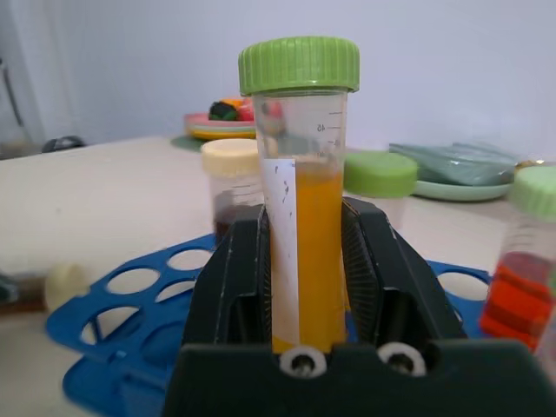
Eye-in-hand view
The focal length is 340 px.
- Check which of the spot at <179, 402> and the spot at <334, 64> is farther from the camera. Reply in plain English.
- Farther: the spot at <334, 64>
- What's the range from the camera to the spot at <324, 56> in cm? Reply in plain English.
- Somewhere near 7.8 cm.
- Distance from camera: which is greater, the spot at <460, 337> or the spot at <340, 188>? Reply in plain English.
- The spot at <340, 188>.
- How far is it from the spot at <310, 321> over to the spot at <179, 402> in cm? Reply in plain English.
- Around 5.3 cm, point to point.
